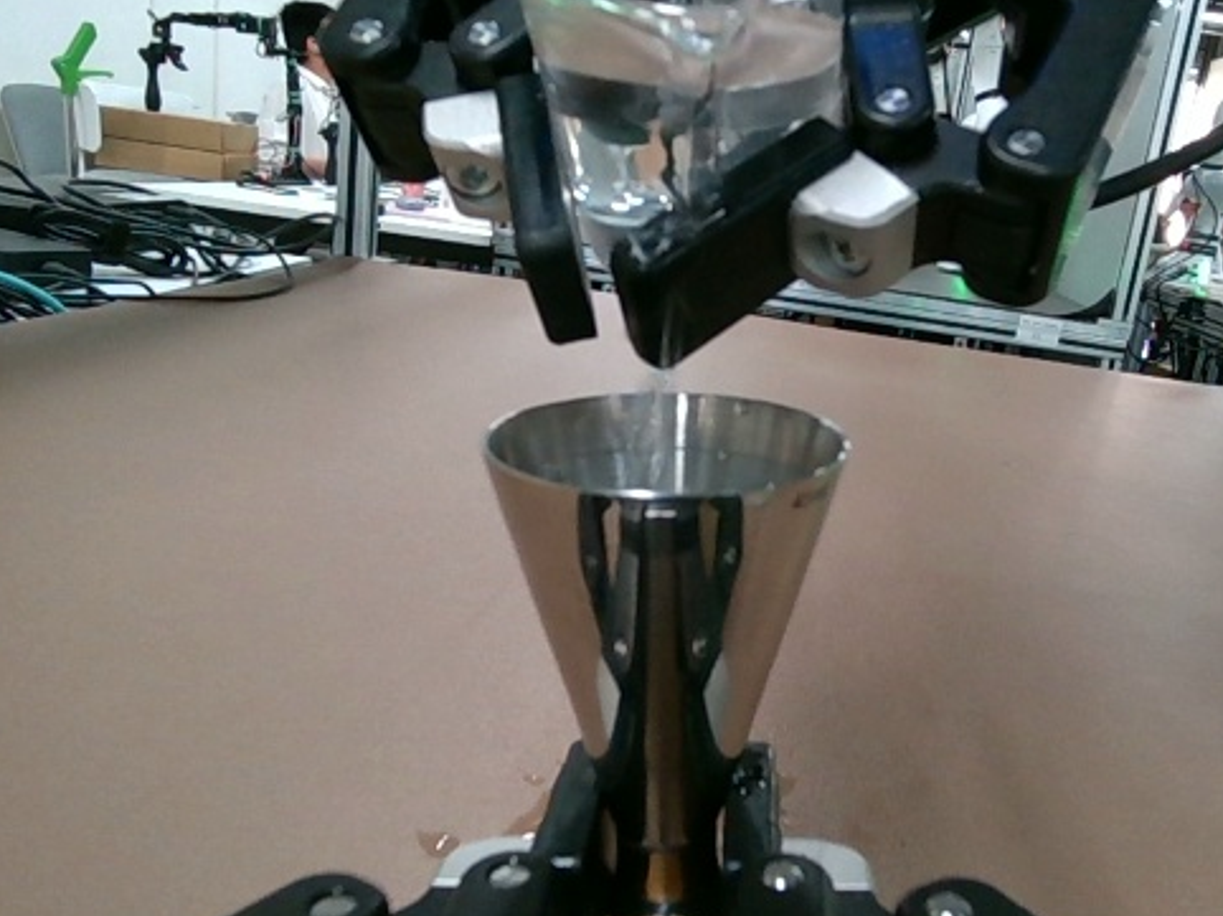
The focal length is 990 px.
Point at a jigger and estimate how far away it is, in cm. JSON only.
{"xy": [663, 513], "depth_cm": 10.6}
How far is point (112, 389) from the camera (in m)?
0.591
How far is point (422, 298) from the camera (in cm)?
106.2
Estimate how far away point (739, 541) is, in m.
0.109
